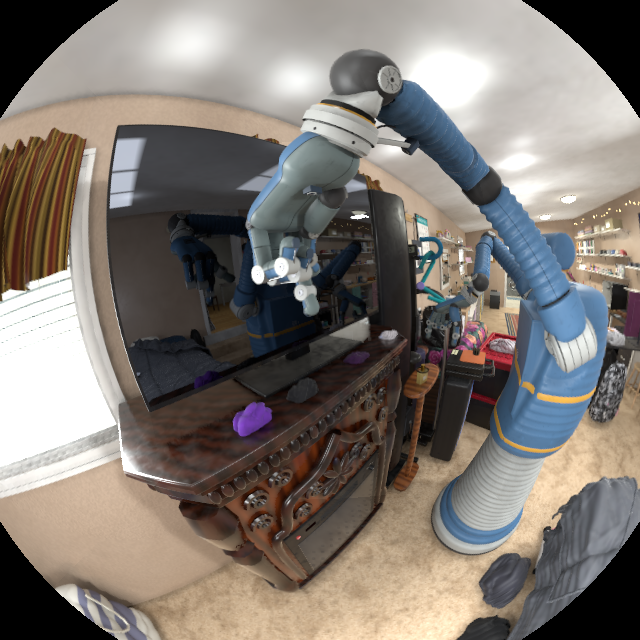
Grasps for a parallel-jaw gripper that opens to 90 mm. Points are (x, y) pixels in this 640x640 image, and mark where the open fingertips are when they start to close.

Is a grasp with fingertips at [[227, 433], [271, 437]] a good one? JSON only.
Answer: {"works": false, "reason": "slips"}

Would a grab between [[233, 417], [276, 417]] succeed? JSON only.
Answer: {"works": true}

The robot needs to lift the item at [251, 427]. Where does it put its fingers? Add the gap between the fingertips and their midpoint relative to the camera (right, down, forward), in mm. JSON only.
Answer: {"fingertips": [[231, 421], [274, 419]], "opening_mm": 88, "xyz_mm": [-130, 192, 392]}

